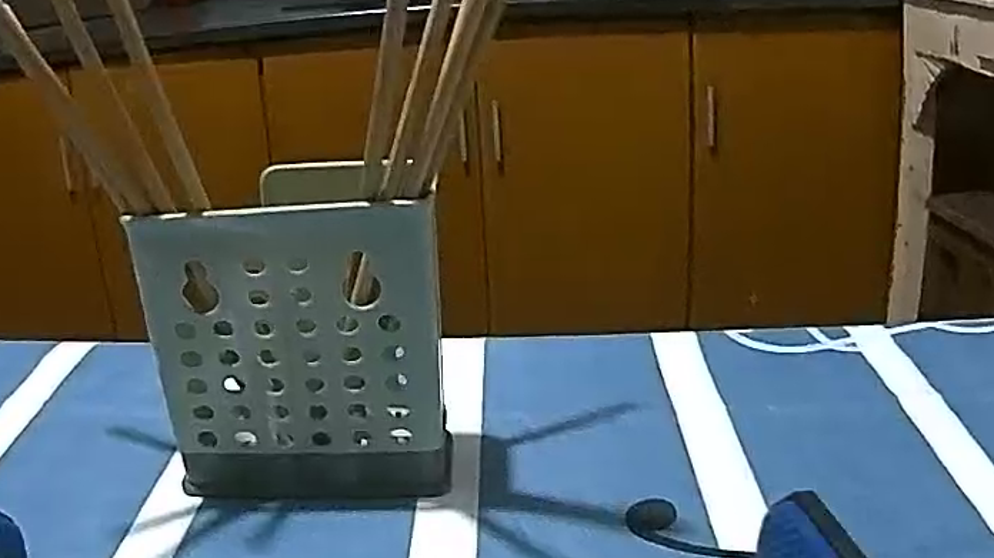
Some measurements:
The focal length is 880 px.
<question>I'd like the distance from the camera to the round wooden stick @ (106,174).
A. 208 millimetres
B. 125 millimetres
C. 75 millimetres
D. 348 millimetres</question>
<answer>D</answer>
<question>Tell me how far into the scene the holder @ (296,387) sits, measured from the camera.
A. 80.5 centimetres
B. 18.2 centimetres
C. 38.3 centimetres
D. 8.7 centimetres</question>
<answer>C</answer>
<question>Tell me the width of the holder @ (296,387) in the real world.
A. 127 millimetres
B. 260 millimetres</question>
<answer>A</answer>
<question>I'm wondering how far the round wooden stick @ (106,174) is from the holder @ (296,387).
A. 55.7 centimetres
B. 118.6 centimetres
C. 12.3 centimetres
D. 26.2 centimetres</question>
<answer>C</answer>
